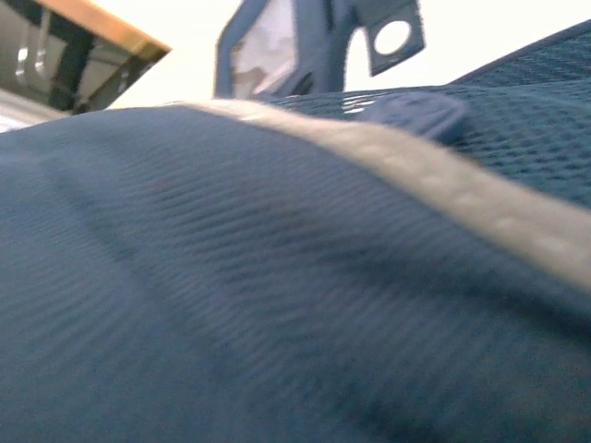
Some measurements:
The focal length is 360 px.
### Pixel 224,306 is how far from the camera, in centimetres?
5.6 cm

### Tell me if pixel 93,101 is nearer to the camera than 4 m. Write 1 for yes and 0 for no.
1

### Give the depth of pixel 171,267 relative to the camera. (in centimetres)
6.0 cm

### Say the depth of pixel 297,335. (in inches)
2.1 in

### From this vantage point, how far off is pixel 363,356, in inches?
2.0 in

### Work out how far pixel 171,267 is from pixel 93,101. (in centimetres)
276.2 cm

